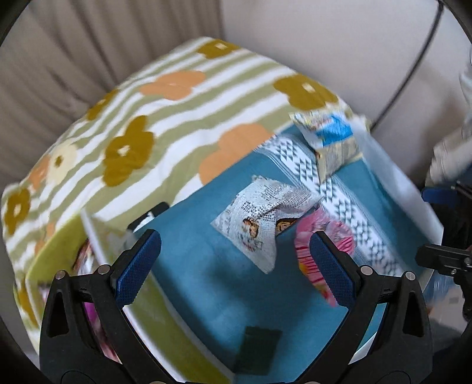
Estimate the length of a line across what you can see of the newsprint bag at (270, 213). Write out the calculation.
True span: about 10.8 cm
Edges: (238, 249), (296, 186)
Span in the image = sqrt((296 - 238)^2 + (249 - 186)^2) = 86 px
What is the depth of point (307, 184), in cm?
29.3
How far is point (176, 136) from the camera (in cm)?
53.9
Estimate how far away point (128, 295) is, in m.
0.06
